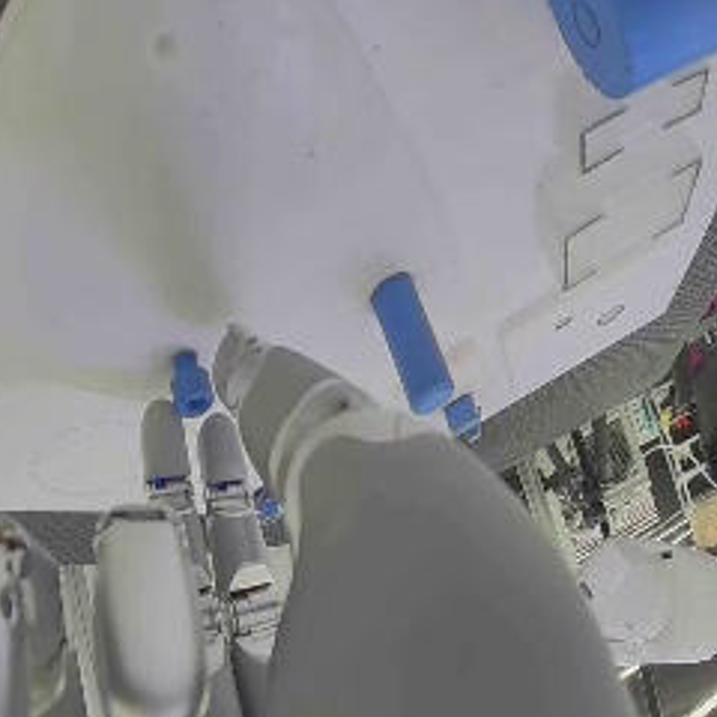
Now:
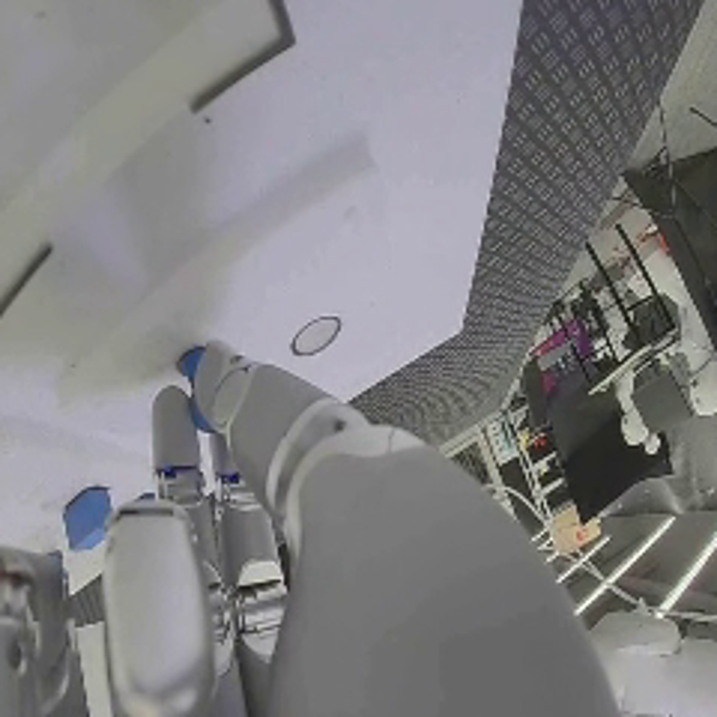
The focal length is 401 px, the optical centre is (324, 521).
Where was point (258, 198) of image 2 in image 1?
[624, 251]
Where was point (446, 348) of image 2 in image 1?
[651, 325]
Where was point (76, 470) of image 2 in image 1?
[470, 379]
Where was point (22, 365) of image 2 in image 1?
[507, 309]
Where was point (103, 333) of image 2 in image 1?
[544, 300]
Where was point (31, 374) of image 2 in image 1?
[505, 314]
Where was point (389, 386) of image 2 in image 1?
[613, 350]
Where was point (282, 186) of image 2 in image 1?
[632, 247]
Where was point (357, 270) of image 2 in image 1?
[637, 281]
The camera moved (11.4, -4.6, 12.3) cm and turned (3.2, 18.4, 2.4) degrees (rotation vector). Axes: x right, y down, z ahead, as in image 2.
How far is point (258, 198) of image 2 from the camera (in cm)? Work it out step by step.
Same point in image 1: (624, 251)
Lens distortion: too large to triangulate
Estimated depth: about 8.9 cm
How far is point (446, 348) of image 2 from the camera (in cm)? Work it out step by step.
Same point in image 1: (651, 325)
Lens distortion: too large to triangulate
Estimated depth: about 26.3 cm
